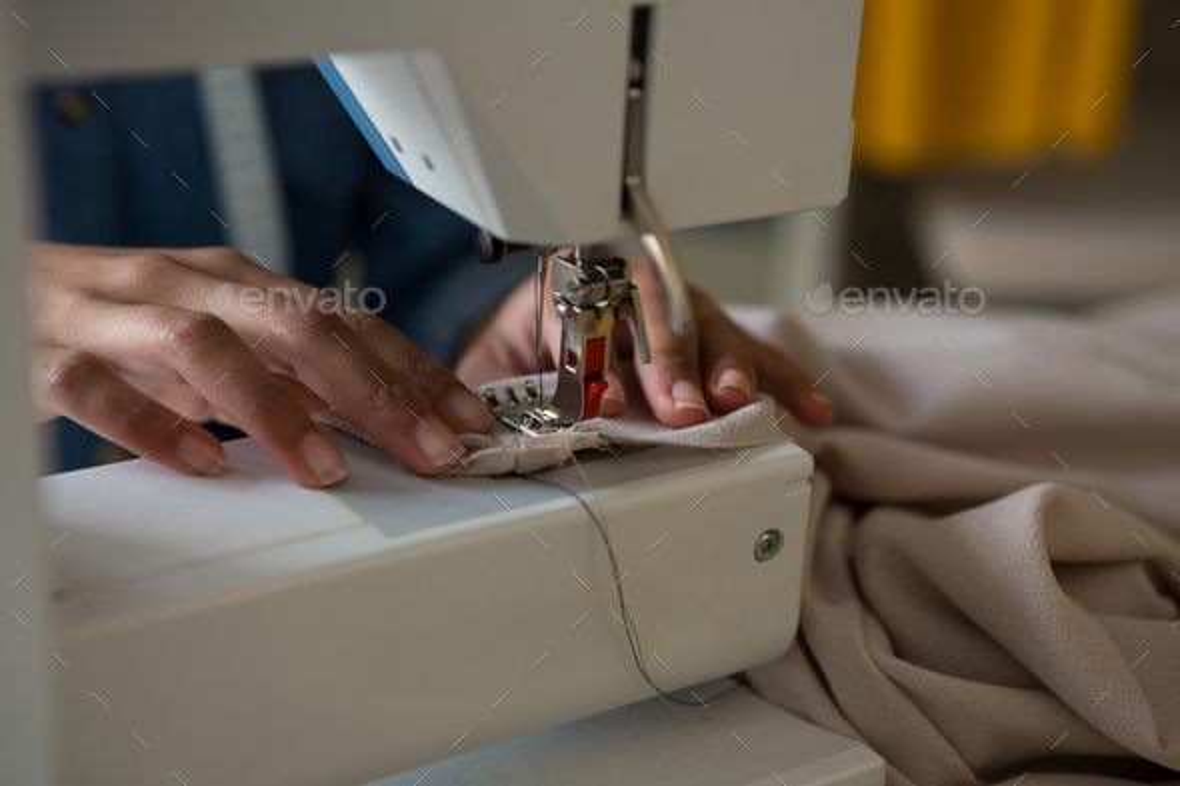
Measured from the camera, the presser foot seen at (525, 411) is 403 mm away.
